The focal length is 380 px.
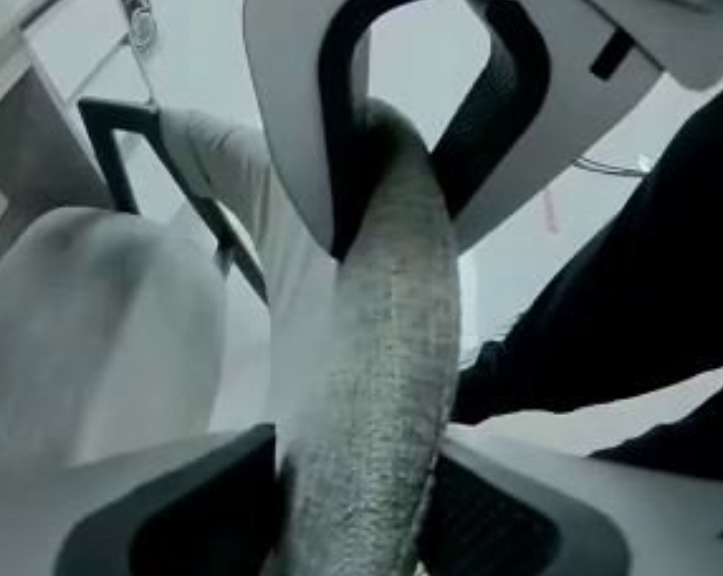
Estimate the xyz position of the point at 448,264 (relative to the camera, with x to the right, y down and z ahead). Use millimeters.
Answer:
(23, -6, 100)

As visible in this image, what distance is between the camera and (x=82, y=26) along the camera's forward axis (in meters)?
0.386

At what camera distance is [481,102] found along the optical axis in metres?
0.100

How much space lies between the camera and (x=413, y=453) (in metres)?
0.076

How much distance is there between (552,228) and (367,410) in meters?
1.119

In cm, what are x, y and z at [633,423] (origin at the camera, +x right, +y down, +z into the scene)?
(70.0, 36.2, 87.1)

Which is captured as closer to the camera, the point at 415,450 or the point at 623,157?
the point at 415,450

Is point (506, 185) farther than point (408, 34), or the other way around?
point (408, 34)

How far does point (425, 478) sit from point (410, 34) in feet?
5.732

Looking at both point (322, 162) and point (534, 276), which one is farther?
point (534, 276)

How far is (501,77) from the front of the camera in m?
0.091

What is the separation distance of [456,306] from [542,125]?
0.050 m

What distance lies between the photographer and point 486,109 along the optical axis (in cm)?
9.7

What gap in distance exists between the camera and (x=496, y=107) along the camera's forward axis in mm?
93

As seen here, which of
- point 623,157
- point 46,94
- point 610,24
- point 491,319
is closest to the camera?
point 610,24

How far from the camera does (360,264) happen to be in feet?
0.338

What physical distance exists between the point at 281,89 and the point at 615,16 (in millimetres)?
78

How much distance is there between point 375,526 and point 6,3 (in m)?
0.587

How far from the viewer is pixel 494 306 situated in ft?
3.042

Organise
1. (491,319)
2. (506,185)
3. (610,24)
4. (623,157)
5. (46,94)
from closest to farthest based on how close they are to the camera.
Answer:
(610,24) → (506,185) → (46,94) → (491,319) → (623,157)

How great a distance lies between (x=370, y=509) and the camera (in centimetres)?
7.1

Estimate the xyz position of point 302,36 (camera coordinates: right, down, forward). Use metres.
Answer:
(-0.012, -0.053, 0.070)

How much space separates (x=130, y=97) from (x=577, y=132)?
0.733 meters
